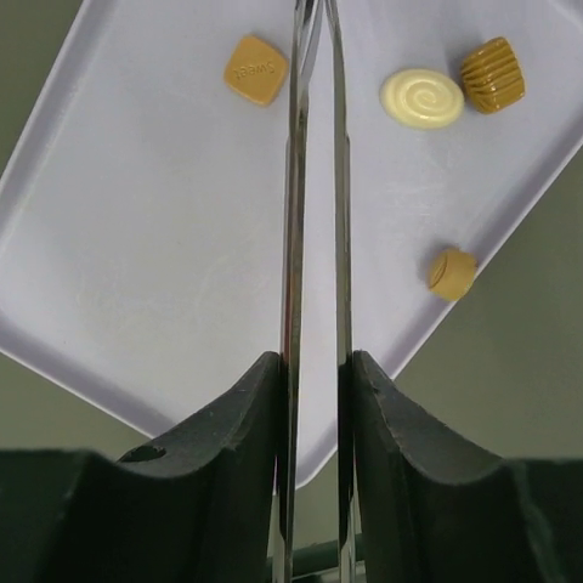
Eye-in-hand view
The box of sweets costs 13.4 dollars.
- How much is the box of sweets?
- The box of sweets costs 13.4 dollars.
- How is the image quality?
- The image is a little soft and dim, but the objects are still easy to make out.
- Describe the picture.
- A gripper with long, shiny metal tips is held over a pale lilac tray holding four small tan, brown and cream pieces that look like sweets.
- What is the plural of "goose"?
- The plural of "goose" is "geese".
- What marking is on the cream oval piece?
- It has a raised spiral swirl on top.
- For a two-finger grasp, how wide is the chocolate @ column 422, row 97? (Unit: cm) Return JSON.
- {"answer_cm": 2.6}
